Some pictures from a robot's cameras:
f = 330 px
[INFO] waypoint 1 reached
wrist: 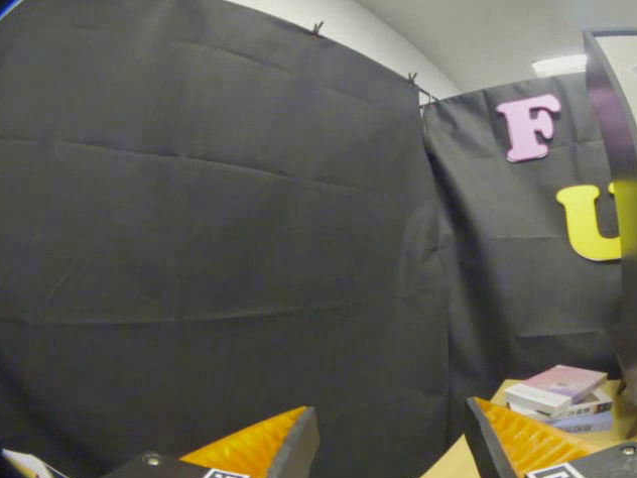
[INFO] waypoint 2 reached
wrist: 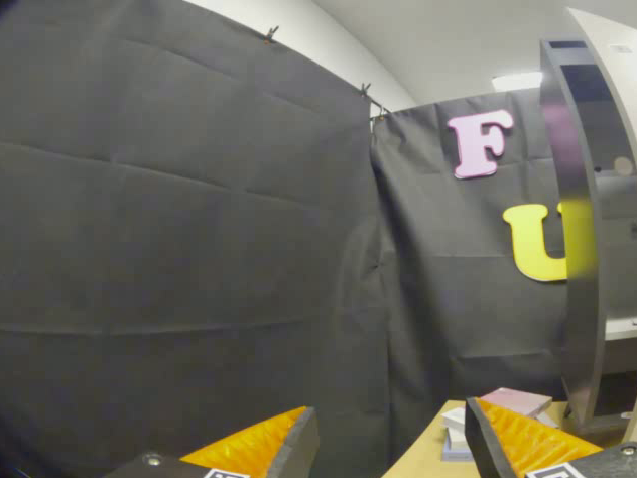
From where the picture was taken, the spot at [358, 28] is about 89.7 inches away.
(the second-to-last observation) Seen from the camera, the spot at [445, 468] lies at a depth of 17.8 inches.
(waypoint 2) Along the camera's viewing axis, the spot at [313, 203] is 43.5 inches out.
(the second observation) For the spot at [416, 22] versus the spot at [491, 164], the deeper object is the spot at [416, 22].
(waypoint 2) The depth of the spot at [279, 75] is 41.4 inches.
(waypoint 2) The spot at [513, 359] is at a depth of 35.2 inches.
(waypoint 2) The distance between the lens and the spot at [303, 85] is 45.4 inches.
